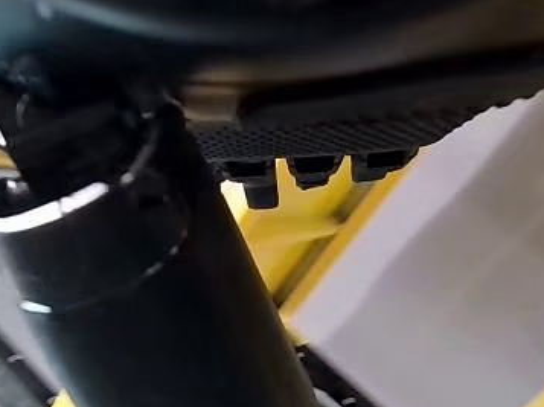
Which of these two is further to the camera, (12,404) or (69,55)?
(12,404)

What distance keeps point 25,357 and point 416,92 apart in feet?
1.735

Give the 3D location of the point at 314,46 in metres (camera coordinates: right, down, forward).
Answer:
(0.005, -0.017, 0.055)

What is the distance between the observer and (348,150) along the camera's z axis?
0.261ft

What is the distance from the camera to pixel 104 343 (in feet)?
0.193

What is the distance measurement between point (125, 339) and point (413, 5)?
0.052 meters

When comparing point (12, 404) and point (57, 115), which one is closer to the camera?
point (57, 115)

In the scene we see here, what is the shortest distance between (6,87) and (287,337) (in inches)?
2.06

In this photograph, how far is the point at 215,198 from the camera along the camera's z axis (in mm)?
66

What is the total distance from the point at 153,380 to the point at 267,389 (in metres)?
0.018

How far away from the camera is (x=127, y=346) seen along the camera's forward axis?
0.059 metres

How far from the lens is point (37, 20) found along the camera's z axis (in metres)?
0.052

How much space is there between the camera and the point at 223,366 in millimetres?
63

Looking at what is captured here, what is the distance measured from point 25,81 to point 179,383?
4.3cm

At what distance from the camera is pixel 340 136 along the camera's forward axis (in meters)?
0.074

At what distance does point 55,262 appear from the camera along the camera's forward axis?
57mm

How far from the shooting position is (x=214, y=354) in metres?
0.062

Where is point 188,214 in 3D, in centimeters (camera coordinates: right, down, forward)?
(-1.1, 0.1, 6.1)

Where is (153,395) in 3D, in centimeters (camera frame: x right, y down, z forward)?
(-1.7, 2.7, 6.1)

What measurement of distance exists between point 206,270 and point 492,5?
0.146ft
